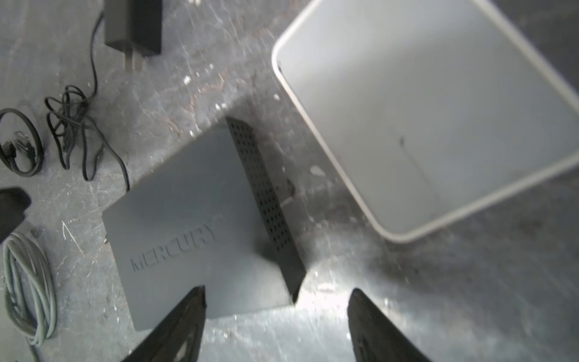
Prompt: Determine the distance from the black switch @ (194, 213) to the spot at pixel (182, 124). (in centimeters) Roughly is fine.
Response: 7

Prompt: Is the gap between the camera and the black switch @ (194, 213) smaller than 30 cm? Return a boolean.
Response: true

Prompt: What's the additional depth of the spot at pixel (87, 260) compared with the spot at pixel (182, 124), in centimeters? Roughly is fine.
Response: 9

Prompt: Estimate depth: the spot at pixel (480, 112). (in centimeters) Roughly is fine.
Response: 7

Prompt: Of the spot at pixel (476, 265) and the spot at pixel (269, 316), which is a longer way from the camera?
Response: spot at pixel (269, 316)

